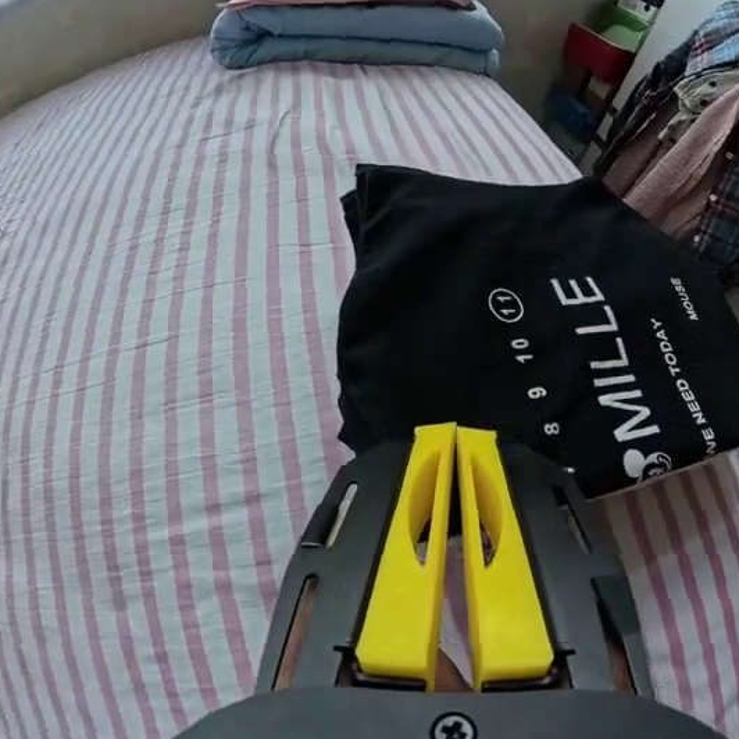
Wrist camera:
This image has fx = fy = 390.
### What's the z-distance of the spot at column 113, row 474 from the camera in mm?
342 millimeters.

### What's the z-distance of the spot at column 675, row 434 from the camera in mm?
238 millimeters.

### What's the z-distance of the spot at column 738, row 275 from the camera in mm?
718 millimeters.

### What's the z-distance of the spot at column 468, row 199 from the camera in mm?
340 millimeters.

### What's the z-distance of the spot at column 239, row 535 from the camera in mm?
318 millimeters.

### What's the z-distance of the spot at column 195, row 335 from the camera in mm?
412 millimeters.

